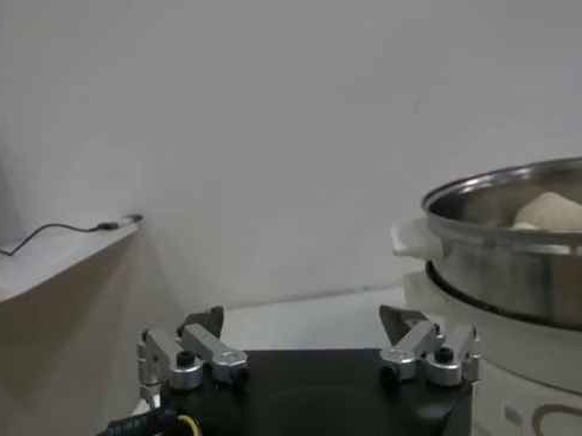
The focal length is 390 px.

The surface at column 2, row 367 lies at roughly 0.85 m from the camera.
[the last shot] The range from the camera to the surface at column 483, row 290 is 0.32 m.
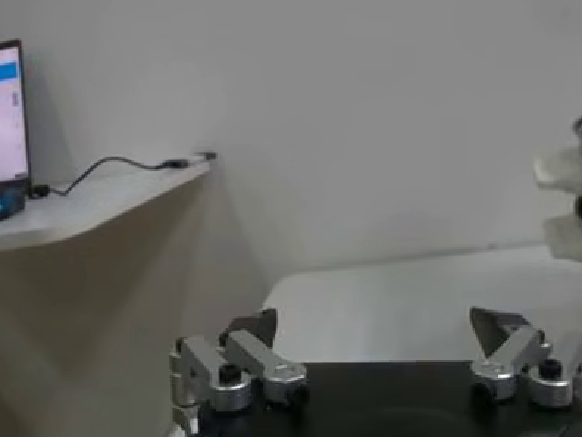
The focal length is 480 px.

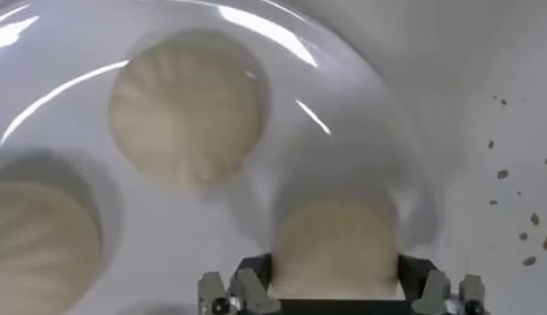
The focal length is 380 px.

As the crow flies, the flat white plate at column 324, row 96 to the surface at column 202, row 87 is 0.07 m.
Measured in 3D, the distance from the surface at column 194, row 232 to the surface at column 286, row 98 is 0.10 m.
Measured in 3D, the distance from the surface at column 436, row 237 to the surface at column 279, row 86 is 0.14 m.
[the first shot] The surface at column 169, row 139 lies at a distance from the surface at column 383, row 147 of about 0.38 m.
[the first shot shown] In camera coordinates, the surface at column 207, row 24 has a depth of 0.66 m.
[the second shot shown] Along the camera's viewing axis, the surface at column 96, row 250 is 0.90 m out.
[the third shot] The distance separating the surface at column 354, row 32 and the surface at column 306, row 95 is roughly 0.06 m.
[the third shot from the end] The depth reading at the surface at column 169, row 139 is 0.71 m.
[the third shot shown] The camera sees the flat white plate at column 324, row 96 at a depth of 0.24 m.
